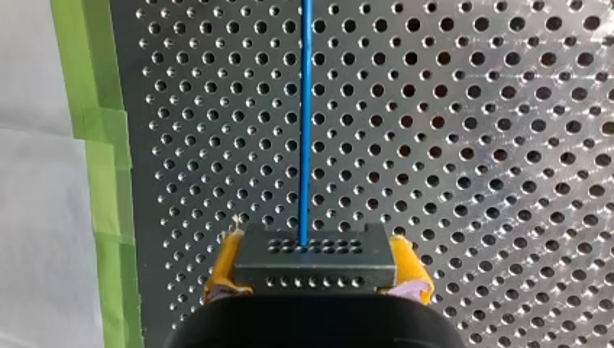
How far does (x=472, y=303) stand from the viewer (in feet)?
1.056

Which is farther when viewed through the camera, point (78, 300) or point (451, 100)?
point (78, 300)

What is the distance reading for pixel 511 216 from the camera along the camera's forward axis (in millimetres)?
296

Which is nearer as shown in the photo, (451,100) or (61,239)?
(451,100)

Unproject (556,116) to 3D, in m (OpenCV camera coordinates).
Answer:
(0.154, -0.043, 0.272)

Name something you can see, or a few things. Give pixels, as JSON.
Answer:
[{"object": "dark connector", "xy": [314, 257]}, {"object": "blue cable", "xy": [304, 122]}]

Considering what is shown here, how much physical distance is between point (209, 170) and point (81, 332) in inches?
9.14

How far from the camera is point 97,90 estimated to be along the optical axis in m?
0.340

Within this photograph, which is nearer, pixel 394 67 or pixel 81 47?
pixel 394 67

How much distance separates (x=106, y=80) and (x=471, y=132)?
270 millimetres

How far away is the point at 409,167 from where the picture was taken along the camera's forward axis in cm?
30.2

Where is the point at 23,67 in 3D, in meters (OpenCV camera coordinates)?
(-0.228, -0.095, 0.350)

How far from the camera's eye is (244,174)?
0.332 m

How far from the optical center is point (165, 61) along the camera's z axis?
31.9 cm

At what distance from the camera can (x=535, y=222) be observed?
0.294 meters

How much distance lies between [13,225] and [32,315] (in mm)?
100

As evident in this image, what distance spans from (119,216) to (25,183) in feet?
0.321

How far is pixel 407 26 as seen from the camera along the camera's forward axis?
0.276m
